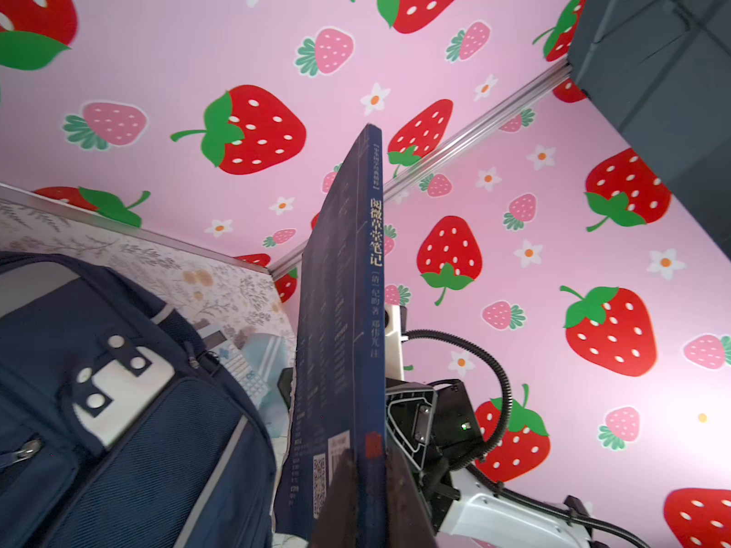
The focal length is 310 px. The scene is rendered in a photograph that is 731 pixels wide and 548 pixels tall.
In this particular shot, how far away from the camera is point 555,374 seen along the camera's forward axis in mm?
687

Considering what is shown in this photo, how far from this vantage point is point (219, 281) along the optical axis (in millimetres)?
698

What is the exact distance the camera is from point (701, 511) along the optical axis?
22.50 inches

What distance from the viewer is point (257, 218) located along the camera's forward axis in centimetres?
74.5

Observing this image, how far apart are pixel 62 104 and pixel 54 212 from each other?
0.152 meters

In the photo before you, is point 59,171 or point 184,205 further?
point 184,205

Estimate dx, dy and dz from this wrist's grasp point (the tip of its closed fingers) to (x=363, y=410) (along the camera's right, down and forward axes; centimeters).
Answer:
(-0.2, -1.6, 0.0)

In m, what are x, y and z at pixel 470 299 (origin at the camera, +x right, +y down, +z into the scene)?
(0.271, 0.064, 0.775)

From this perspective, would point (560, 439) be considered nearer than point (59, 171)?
No

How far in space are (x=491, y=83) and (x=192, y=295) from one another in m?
0.790

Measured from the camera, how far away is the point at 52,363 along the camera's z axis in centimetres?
30.3

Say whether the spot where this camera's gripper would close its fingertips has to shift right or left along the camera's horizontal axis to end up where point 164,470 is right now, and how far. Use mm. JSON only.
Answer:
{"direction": "left", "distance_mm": 217}

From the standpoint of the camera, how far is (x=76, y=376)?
315 millimetres

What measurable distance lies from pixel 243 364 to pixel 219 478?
0.238 meters

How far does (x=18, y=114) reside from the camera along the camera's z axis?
1.247 ft

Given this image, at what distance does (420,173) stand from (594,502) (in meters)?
0.834

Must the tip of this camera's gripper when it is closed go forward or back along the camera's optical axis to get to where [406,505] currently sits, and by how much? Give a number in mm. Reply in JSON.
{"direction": "back", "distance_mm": 24}

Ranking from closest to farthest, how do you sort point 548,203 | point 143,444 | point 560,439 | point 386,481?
point 386,481 → point 143,444 → point 560,439 → point 548,203

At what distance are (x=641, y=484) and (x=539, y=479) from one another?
0.633 ft

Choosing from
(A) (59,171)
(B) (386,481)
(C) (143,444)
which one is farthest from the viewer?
(A) (59,171)

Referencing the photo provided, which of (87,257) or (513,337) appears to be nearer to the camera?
(87,257)

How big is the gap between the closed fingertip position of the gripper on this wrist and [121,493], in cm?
33.6

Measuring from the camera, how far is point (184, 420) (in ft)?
1.219

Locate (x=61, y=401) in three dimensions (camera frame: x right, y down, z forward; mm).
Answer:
(-291, 114, 296)

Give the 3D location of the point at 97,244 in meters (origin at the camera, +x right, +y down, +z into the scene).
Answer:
(-0.413, -0.042, 0.486)

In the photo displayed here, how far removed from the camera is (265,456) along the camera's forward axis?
41.7 centimetres

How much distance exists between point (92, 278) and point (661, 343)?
1006 mm
